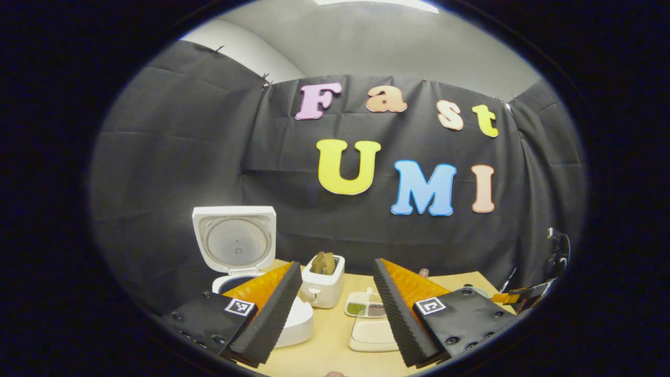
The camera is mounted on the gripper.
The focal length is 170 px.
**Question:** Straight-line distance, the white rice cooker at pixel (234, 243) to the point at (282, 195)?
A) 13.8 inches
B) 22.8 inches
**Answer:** B

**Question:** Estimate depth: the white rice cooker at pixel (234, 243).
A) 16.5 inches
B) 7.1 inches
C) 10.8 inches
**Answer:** A

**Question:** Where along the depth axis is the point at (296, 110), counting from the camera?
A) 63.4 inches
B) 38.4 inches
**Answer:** B

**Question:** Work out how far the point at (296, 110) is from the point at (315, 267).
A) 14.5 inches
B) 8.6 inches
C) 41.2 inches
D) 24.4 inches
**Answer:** C

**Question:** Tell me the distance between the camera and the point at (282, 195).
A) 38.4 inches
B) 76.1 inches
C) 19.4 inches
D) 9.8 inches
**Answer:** A

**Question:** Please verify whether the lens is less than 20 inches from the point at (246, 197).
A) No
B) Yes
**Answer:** A

